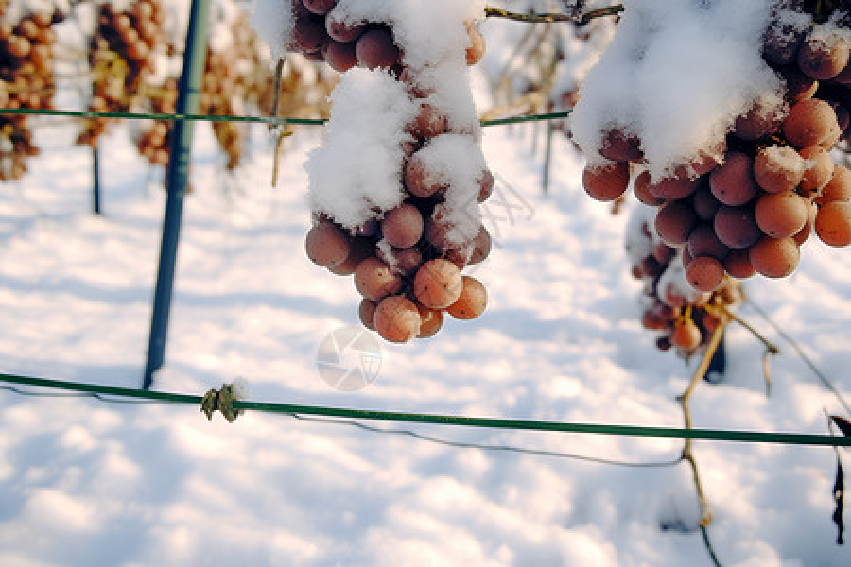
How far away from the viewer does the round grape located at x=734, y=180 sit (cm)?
18.2 centimeters
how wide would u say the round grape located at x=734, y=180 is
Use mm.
13 millimeters
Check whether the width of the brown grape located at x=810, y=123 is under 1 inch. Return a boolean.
True
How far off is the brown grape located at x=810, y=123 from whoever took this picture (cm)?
17.6 centimeters
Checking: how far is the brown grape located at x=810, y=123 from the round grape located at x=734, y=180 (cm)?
2.1 centimeters
